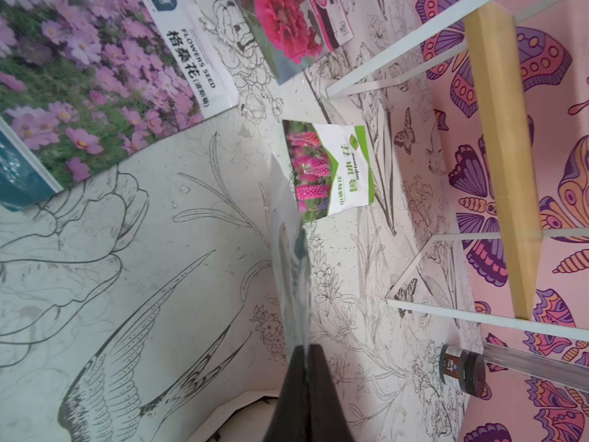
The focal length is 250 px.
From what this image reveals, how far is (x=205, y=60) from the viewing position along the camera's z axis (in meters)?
0.21

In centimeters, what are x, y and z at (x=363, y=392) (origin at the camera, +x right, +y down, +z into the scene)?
(9.2, 21.1, 32.8)

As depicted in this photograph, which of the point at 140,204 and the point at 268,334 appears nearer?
the point at 140,204

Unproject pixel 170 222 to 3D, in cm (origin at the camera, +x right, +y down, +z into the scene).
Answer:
(-9.2, 0.1, 19.3)

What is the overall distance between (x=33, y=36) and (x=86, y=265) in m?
0.13

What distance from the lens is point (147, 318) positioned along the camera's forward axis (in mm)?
181

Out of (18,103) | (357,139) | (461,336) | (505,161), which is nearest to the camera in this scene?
(18,103)

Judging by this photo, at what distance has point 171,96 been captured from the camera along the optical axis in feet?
0.63

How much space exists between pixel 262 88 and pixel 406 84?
0.33 m

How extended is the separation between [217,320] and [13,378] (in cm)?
11.0

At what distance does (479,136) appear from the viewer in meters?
0.52

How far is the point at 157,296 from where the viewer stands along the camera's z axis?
7.32 inches

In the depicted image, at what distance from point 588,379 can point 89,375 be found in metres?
0.92

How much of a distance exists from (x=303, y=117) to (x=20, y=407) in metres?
0.29

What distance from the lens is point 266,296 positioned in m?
0.24

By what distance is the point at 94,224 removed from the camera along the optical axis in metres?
0.17

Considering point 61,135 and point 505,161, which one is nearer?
point 61,135

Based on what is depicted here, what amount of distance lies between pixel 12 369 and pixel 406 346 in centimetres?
44.1

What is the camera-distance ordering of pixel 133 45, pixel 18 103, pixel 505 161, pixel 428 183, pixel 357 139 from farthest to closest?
pixel 428 183 > pixel 357 139 > pixel 505 161 > pixel 133 45 > pixel 18 103

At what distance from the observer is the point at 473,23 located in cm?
19.1

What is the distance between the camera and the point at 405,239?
0.42 metres

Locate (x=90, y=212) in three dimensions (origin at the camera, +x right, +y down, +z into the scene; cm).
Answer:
(-12.8, -0.5, 16.5)

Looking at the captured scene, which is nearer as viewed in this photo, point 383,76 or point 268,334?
point 268,334
